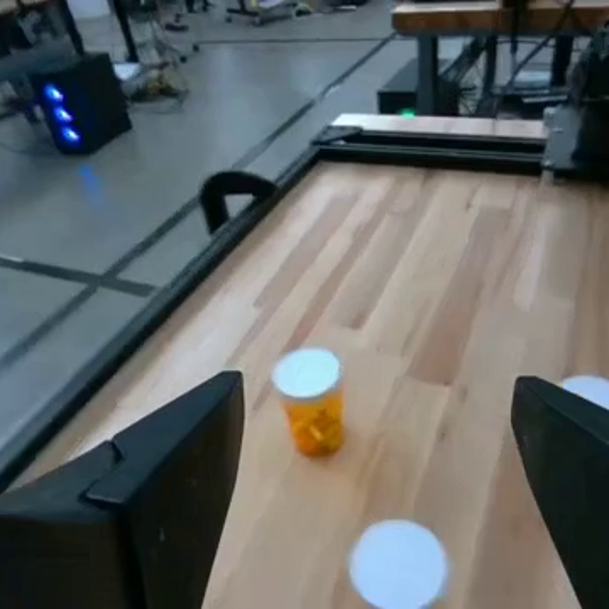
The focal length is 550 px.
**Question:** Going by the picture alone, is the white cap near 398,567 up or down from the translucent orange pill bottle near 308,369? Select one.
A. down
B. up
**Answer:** A

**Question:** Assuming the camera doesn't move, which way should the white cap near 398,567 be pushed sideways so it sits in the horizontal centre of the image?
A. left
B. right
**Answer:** A

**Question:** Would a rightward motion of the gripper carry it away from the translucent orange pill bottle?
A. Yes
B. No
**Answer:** A

